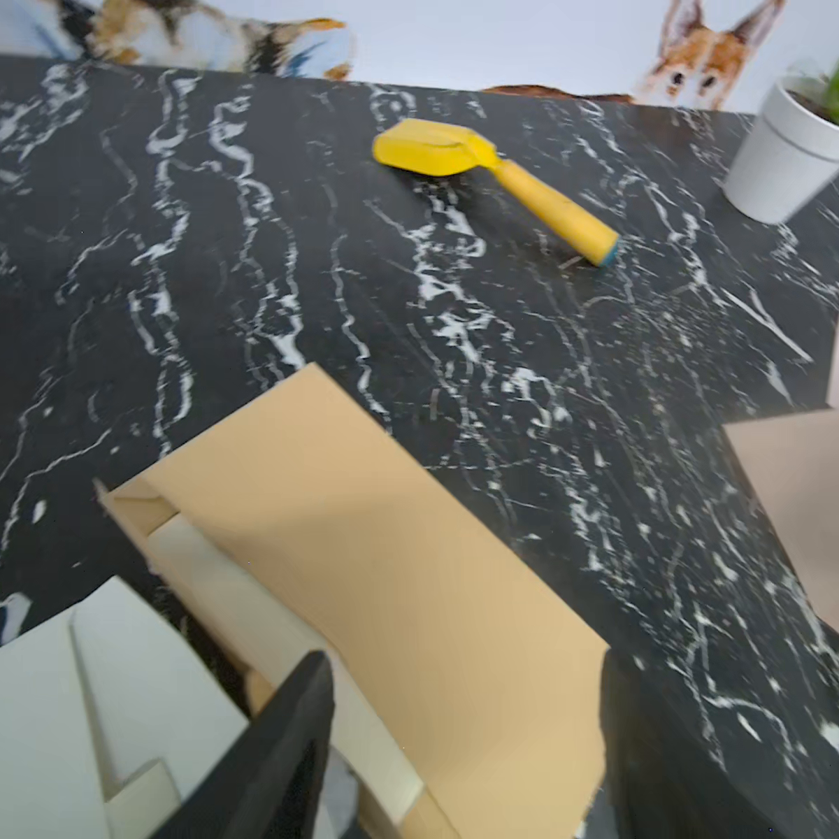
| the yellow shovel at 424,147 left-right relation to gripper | left |
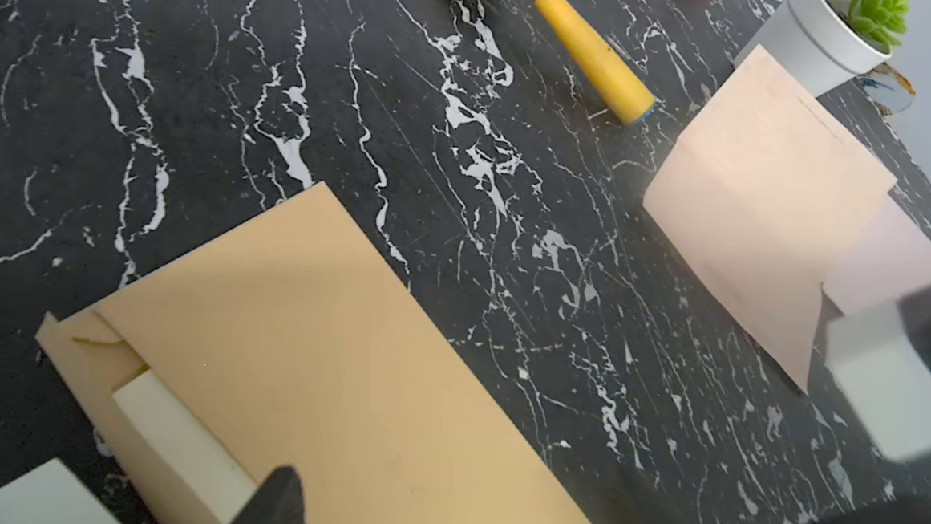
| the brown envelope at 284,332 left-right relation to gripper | left |
